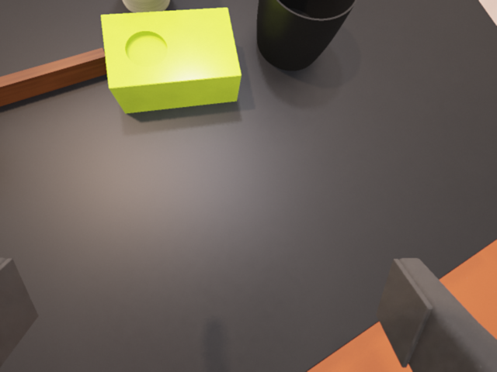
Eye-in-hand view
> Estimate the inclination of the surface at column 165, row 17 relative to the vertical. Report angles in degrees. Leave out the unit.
90
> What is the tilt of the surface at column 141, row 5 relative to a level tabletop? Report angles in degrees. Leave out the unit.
84
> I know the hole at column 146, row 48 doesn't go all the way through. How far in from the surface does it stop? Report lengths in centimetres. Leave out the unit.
0.5
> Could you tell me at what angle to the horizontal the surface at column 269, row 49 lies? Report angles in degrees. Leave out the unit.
83
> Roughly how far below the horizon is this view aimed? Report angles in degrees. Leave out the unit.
76
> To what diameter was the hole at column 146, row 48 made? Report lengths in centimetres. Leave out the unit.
3.3
